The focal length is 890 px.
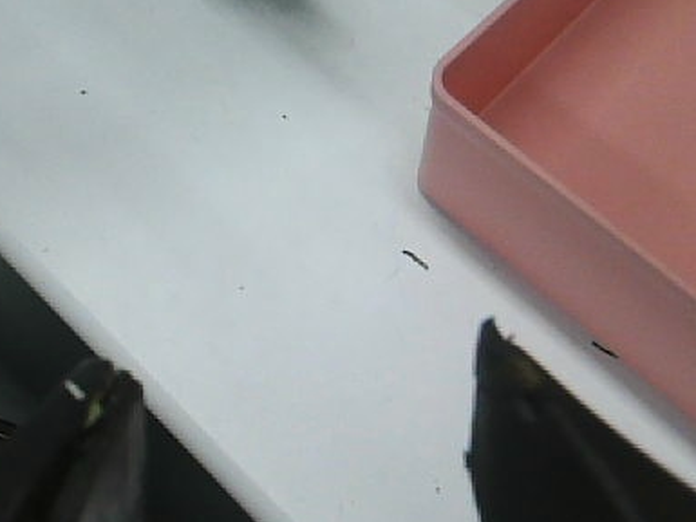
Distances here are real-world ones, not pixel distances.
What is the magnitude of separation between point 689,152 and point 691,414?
0.138 m

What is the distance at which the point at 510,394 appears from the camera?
3.94 inches

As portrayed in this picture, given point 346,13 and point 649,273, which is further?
point 346,13

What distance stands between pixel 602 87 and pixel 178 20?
233 mm

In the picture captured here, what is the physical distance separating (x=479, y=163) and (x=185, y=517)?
2.685 feet

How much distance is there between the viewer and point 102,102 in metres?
0.452

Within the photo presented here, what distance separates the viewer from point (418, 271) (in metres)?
0.442

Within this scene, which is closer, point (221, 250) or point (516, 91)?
point (221, 250)

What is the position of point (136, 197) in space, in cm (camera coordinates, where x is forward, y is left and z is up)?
(43.7, 10.5, 3.1)

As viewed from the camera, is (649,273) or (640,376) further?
(640,376)

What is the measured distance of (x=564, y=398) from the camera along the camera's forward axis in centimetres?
10.0

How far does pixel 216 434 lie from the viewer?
15.94 inches

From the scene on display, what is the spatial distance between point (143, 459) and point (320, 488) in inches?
11.60

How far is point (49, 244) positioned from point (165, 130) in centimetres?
8.2

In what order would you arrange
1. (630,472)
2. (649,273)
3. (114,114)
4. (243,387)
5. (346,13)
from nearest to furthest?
(630,472), (649,273), (243,387), (114,114), (346,13)

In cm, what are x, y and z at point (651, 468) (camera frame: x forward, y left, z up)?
(8.7, -2.8, -1.9)

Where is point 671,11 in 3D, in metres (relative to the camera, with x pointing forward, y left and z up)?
(0.506, -0.181, 0.141)

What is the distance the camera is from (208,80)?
0.465m

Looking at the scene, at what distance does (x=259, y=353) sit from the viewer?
420mm

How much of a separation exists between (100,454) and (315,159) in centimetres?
36.8

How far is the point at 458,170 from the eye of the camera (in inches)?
15.77

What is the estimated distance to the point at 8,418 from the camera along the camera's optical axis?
3.577 feet

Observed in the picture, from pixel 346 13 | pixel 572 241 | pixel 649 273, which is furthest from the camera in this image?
pixel 346 13
